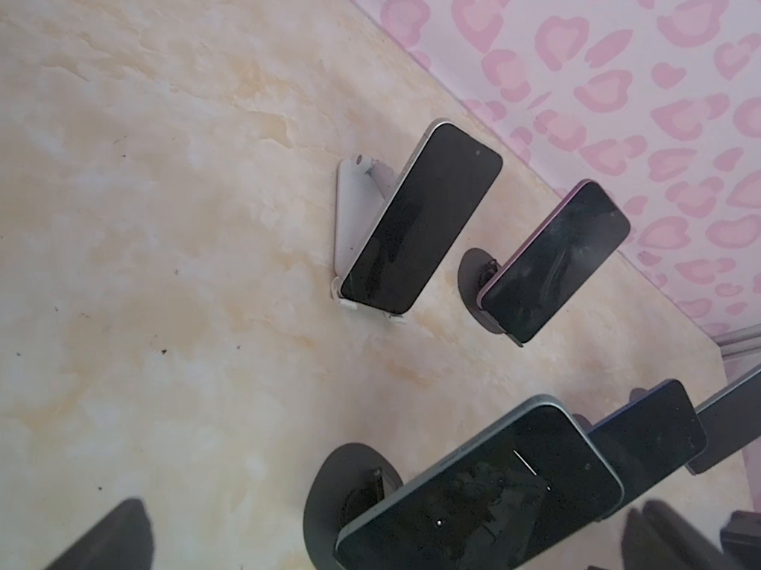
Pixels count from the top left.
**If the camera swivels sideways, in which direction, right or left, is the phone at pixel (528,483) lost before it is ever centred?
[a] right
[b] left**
b

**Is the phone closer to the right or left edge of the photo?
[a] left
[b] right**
b

